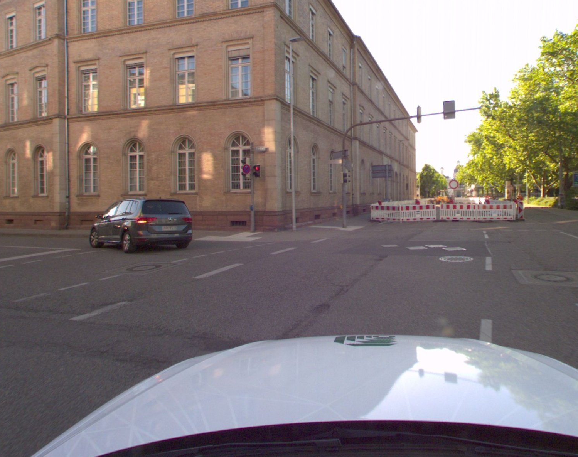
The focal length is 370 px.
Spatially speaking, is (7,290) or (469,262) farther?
(7,290)

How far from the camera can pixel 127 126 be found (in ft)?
67.0

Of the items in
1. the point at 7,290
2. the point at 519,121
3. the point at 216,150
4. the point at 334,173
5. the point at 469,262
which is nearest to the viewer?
the point at 469,262

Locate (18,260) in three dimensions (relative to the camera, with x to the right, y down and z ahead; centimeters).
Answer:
(-714, 76, 1192)

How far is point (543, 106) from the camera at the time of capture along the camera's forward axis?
28508 millimetres

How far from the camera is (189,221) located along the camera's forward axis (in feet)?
37.8

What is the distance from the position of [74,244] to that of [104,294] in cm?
992

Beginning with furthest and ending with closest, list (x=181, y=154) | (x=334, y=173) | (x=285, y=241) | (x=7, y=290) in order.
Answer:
(x=334, y=173)
(x=181, y=154)
(x=285, y=241)
(x=7, y=290)

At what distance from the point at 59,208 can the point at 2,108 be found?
26.6 feet

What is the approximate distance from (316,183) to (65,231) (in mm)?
12936

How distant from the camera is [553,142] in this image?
28809mm

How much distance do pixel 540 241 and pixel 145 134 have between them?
18206mm

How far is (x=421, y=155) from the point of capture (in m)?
65.0

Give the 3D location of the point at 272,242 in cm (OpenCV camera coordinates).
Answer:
(-47, 47, 1372)

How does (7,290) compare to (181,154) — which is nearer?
(7,290)

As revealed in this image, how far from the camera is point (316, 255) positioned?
9.56 m

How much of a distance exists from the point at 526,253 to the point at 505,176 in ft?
198

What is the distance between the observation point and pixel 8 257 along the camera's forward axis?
12.5 m

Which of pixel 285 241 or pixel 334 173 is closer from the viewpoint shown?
pixel 285 241

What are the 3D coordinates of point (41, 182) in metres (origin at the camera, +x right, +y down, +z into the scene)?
(-13.56, -2.73, 24.06)

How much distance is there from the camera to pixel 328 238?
1396 cm

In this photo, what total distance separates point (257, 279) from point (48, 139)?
20.2 metres

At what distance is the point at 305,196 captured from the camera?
20127 millimetres
